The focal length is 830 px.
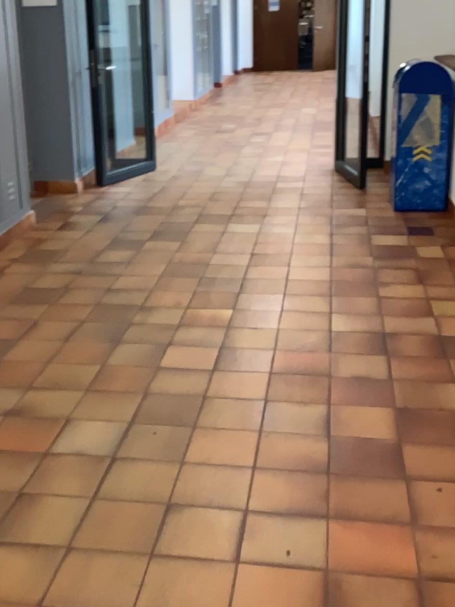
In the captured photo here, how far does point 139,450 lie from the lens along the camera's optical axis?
3016 mm

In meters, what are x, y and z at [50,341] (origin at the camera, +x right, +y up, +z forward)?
(-0.84, -0.18, 3.96)

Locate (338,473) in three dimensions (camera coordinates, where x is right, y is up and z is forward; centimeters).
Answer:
(37, -56, 287)

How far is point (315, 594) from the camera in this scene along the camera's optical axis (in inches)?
91.0

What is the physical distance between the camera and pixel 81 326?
4140 mm

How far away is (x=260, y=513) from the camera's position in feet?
8.75

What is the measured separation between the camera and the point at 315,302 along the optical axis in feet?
14.5

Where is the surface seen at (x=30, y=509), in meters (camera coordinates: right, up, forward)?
(-0.62, -0.64, 2.67)

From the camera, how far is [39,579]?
2354 millimetres

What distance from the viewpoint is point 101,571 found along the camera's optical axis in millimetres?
2390

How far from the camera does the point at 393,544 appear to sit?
2.51 meters

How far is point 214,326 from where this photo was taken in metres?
4.14
